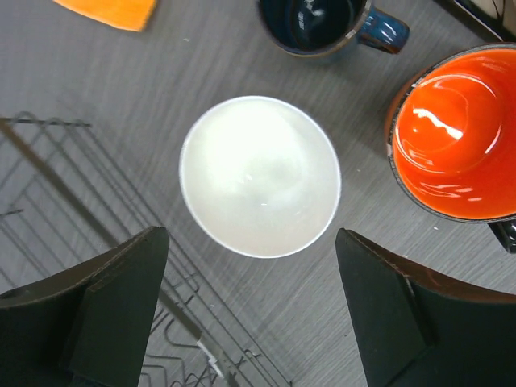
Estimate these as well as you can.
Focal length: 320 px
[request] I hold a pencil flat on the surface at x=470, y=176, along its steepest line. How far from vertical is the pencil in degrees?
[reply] 1
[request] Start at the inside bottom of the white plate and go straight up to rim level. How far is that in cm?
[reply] 5.5
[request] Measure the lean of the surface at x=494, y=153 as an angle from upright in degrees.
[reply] 2
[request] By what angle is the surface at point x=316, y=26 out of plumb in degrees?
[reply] 80
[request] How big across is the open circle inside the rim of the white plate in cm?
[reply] 10.9
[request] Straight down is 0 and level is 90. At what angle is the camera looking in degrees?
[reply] 25
